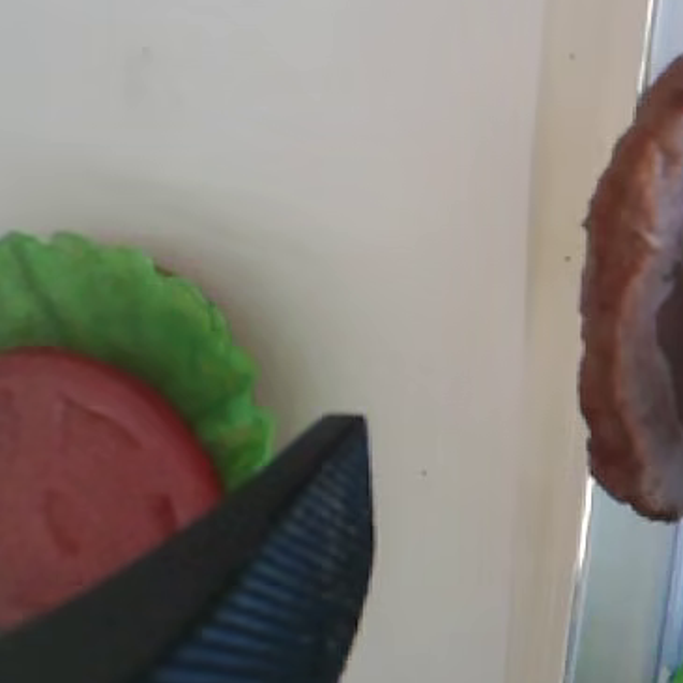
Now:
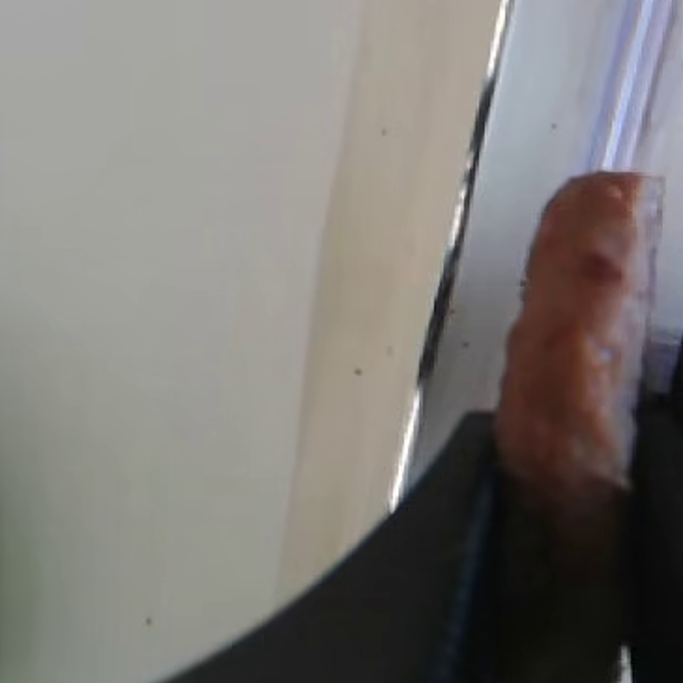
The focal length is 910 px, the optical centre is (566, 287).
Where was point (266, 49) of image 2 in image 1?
[477, 6]
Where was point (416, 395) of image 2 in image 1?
hidden
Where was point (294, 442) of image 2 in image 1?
[521, 321]
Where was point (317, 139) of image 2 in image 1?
[520, 72]
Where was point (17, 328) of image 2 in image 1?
[312, 246]
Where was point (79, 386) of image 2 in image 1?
[359, 287]
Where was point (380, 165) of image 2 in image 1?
[570, 87]
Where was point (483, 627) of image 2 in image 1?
on the gripper
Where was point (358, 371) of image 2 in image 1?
[566, 259]
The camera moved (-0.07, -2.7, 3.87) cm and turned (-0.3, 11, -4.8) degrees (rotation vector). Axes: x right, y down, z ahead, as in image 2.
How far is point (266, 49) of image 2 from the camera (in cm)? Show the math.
Match in image 1: (477, 6)
Lens distortion: small
Corrected for the turn = (477, 6) rotated by (0.3, -11, 4.8) degrees = (320, -24)
Parallax in y = -24 - 49 = -73 px
Pixels from centre = -24 - 287 = -311 px
Depth = (focal length * move down - pixels from centre * move ahead) / parallax = (910 * (-2.7) - (-311) * 3.87) / (-73) = (-2457 - (-1203.57)) / (-73) = -1253.43 / (-73) = 17.2 cm
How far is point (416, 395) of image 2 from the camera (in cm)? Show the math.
Match in image 1: hidden, so can't triangulate
Depth by eye ≈ 18.6 cm
